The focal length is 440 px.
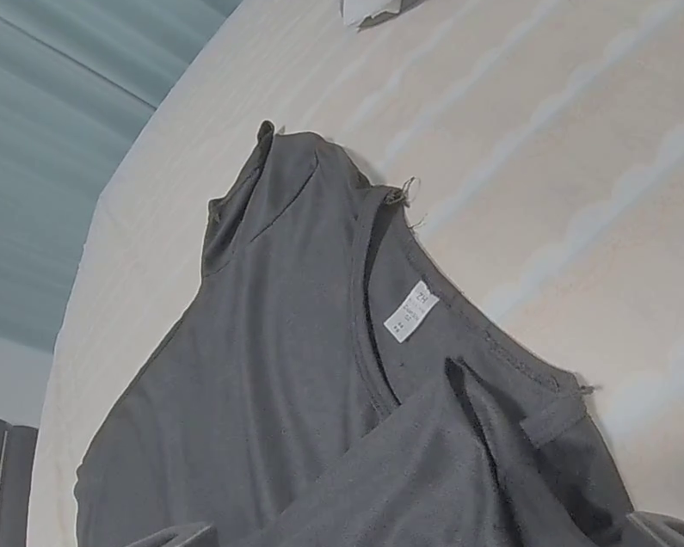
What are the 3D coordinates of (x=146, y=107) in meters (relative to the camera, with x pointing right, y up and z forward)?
(-0.766, 0.640, 1.645)

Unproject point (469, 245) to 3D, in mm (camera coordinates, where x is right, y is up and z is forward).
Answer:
(67, 15, 231)

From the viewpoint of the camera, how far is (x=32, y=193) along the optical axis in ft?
5.91

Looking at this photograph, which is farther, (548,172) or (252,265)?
(252,265)

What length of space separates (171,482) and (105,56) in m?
1.63

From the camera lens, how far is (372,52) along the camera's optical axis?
0.41m

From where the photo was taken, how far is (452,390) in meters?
0.18

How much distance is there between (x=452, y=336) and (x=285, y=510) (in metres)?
0.13

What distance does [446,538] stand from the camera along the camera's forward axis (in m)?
0.15

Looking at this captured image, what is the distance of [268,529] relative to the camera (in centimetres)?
23.1

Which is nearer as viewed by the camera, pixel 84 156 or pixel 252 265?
pixel 252 265

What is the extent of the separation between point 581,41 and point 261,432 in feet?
1.04

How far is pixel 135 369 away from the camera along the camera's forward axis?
535 mm

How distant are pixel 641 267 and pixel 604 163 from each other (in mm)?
59

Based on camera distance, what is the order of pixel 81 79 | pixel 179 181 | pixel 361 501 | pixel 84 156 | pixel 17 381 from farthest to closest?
pixel 17 381 → pixel 84 156 → pixel 81 79 → pixel 179 181 → pixel 361 501

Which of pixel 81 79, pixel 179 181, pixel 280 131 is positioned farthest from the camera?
pixel 81 79

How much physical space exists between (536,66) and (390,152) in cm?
11.6

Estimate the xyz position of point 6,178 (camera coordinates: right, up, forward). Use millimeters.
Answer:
(-1466, 424, 1716)

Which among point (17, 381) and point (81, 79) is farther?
point (17, 381)

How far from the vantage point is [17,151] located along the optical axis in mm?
1648

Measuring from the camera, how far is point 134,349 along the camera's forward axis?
56.6cm

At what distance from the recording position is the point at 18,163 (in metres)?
1.69

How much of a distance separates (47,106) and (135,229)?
1.17 metres
